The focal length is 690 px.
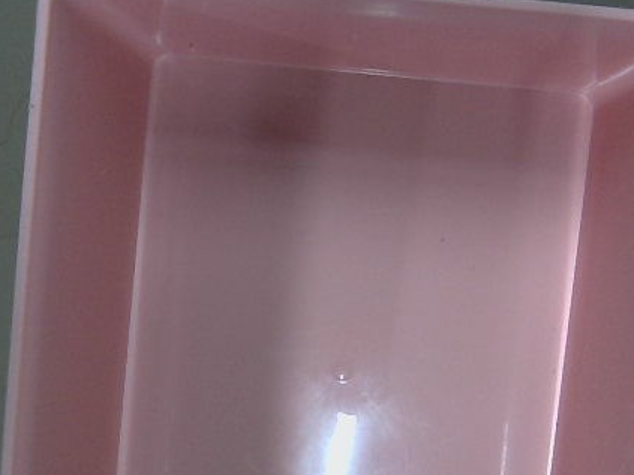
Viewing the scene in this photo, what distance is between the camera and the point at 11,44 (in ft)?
1.180

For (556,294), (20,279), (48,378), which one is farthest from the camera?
(556,294)

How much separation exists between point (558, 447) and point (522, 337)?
58 mm

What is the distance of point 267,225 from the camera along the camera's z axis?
0.351m

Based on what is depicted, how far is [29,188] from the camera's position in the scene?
25.8cm

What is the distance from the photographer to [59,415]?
0.294 m

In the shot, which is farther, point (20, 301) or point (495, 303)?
point (495, 303)

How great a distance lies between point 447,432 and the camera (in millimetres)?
349

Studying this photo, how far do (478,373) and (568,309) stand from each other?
2.19 inches

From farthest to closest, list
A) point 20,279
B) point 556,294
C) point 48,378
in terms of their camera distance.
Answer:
1. point 556,294
2. point 48,378
3. point 20,279

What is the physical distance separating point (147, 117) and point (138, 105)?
0.46 inches

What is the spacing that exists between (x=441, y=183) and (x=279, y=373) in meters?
0.127

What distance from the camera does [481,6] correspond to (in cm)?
24.4

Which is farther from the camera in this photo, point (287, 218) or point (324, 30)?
point (287, 218)

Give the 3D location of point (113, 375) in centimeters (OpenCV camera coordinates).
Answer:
(-10.0, 6.8, 34.4)

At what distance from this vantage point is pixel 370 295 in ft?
1.146

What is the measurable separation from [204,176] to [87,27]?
0.095 metres

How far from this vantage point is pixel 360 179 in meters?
0.347

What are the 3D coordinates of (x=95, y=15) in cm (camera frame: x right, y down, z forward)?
(-8.8, -8.9, 28.1)

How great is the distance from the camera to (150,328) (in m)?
0.357

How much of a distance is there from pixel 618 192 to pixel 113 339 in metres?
0.246

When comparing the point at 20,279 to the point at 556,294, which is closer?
the point at 20,279

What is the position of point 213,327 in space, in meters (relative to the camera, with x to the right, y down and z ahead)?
(-0.053, 0.046, 0.355)
